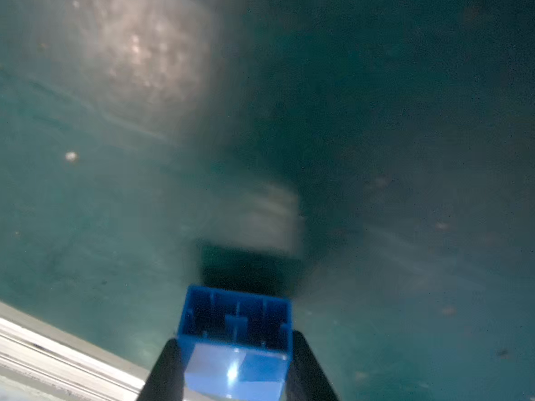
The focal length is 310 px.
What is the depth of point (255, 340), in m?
0.090
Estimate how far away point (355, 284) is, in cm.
9.3
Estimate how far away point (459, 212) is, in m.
0.072
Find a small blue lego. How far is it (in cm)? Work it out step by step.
Location: (235, 326)
Opposite edges: (176, 336), (292, 354)
Size in the image = √((292 - 176)² + (354 - 336)²) = 117 px
Real size ≈ 3.1 cm
Distance from the camera = focal length · real size / size in the image = 310 · 3.1 / 117 = 8.2 cm
